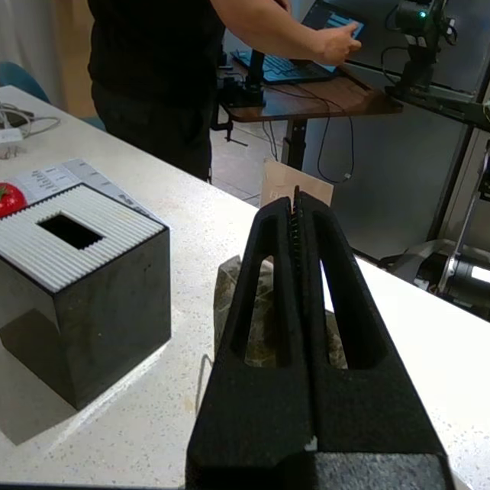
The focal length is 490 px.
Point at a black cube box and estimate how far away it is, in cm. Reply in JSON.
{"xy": [72, 256], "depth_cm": 44.3}
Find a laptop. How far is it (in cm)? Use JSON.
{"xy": [327, 16], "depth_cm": 159.8}
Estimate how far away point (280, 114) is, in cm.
131.9
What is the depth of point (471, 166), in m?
1.558
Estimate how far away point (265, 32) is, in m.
0.933
